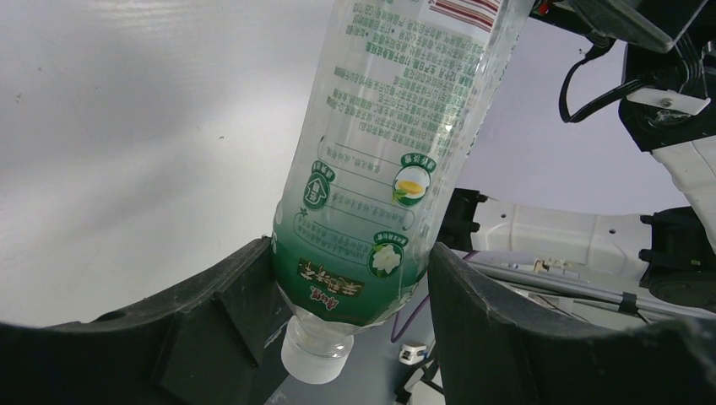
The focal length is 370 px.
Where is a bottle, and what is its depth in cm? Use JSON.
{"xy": [416, 52], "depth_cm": 10.5}
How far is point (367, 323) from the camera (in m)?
0.129
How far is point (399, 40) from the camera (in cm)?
10.4
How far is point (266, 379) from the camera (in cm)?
38.7
